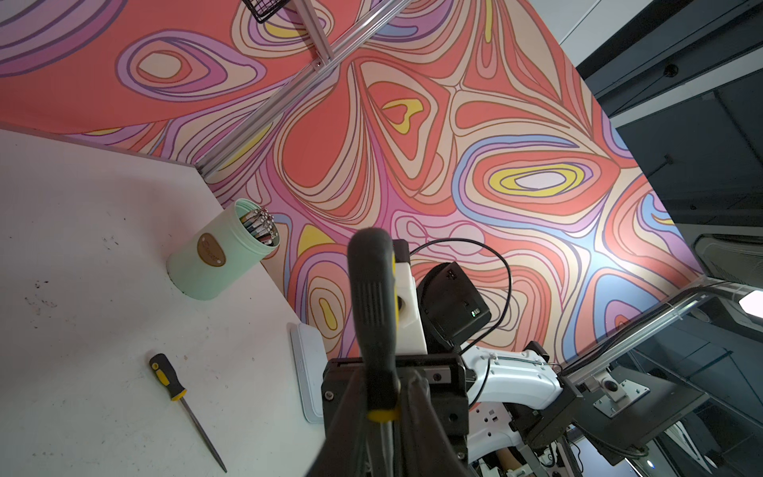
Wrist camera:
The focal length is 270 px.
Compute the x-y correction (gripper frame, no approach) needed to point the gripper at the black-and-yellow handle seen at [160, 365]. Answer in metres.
It's 0.289 meters left and 0.209 meters down.
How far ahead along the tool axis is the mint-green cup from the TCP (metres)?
Around 0.316 meters to go.
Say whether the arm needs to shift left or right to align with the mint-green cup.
Going by the photo, left.
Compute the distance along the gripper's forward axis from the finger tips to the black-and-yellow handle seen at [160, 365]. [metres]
0.174 meters forward.
